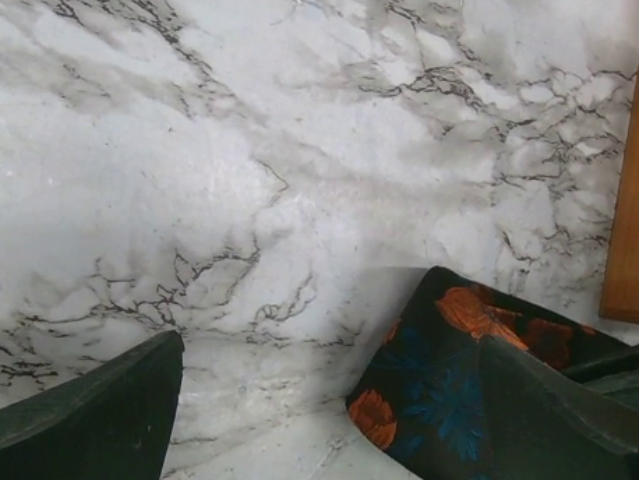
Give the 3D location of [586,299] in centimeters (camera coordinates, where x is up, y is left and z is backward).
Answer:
(-3.3, -15.1, -29.7)

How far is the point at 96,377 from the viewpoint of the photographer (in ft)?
0.362

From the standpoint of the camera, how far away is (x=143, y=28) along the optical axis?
180 mm

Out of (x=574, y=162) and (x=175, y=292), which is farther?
(x=574, y=162)

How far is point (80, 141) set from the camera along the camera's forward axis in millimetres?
172

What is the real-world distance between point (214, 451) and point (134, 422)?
8.7 cm

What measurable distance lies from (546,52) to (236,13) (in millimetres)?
163

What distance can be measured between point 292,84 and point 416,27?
65 millimetres

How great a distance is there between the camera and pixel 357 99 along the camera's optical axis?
0.720 feet

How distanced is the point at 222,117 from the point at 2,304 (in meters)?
0.090

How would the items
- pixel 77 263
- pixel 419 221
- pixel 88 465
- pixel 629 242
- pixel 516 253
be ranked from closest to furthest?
pixel 88 465 → pixel 77 263 → pixel 419 221 → pixel 516 253 → pixel 629 242

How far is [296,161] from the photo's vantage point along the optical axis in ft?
0.681

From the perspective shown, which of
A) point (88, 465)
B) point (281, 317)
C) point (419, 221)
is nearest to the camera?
point (88, 465)

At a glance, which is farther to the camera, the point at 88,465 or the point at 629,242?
the point at 629,242

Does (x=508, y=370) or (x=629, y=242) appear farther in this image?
(x=629, y=242)

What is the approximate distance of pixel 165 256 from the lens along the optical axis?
18.5 cm

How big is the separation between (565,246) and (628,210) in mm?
50

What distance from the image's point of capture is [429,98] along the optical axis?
23.7cm

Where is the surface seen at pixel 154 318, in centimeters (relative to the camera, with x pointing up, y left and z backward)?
(-2.6, 5.5, -18.4)

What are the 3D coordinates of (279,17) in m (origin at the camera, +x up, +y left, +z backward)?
(0.080, 0.014, -0.203)

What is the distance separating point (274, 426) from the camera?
20.6cm

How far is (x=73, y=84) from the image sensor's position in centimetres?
17.1

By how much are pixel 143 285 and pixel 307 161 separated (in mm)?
75
